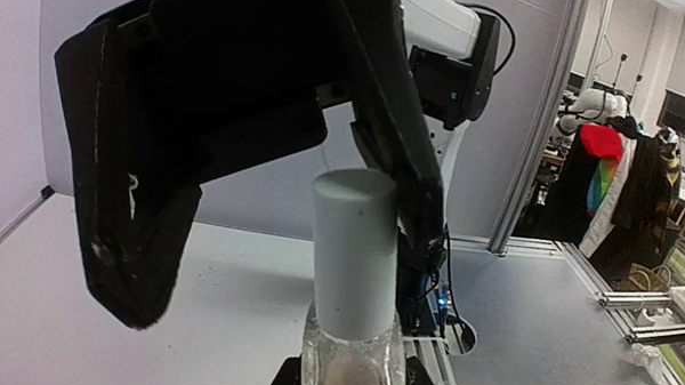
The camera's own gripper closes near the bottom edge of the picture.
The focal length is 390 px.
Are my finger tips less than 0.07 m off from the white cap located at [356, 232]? Yes.
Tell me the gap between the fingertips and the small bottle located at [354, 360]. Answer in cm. 2.9 cm.
